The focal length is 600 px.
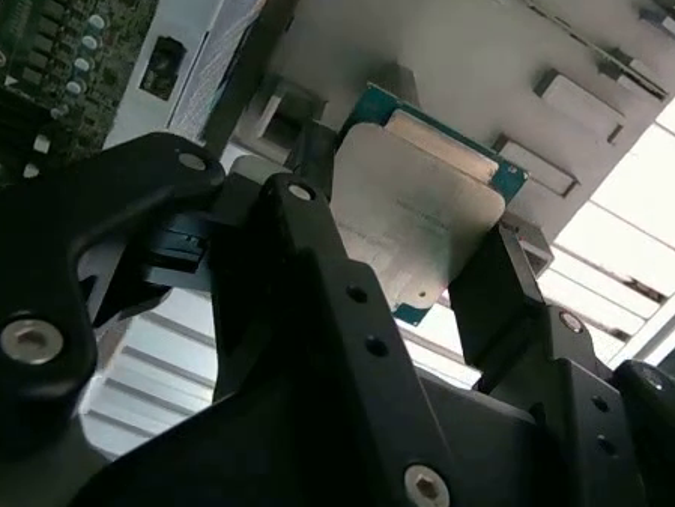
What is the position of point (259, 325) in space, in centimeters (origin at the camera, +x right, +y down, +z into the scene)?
(-1.3, 1.2, 9.7)

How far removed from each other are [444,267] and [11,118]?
313mm

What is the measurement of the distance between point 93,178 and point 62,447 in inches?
1.66

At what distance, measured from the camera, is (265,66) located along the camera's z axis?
34.2cm

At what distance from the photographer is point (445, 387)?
3.45 inches

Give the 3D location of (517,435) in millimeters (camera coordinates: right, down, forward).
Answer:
(26, 27, 87)

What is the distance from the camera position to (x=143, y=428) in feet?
1.665

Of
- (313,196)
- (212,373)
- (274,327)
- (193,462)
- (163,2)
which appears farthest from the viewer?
(212,373)

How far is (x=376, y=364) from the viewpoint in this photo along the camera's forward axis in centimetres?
7.4

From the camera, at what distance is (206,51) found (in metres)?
0.199

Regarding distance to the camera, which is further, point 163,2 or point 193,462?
point 163,2

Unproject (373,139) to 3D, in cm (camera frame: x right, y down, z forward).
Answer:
(0.8, -2.5, 13.2)

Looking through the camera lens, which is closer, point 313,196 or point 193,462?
point 193,462

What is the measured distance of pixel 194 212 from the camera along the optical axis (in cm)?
10.1

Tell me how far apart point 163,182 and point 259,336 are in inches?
1.15

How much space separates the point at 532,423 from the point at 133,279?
69 mm

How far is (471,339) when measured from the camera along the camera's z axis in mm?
135

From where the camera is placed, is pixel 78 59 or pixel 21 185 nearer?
pixel 21 185

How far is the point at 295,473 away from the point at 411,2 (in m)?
0.309

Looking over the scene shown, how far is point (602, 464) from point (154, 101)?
168 mm

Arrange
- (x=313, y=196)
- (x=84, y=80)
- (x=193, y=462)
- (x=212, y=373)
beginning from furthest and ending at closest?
1. (x=212, y=373)
2. (x=84, y=80)
3. (x=313, y=196)
4. (x=193, y=462)

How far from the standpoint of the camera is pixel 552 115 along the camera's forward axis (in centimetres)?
35.2

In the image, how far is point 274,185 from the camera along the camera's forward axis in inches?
4.28
